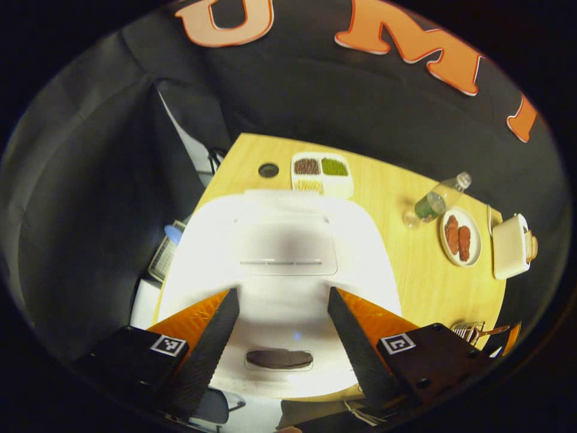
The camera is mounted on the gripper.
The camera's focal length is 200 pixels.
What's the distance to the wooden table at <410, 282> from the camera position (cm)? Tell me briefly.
Measured from the camera, the wooden table at <410, 282> is 36.3cm away.
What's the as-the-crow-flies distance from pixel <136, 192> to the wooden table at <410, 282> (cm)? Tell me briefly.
Pixel <136, 192> and the wooden table at <410, 282> sit about 98.3cm from each other.
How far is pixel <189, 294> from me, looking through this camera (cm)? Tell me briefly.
Pixel <189, 294> is at a depth of 17.0cm.
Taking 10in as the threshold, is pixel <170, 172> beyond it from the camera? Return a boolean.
true
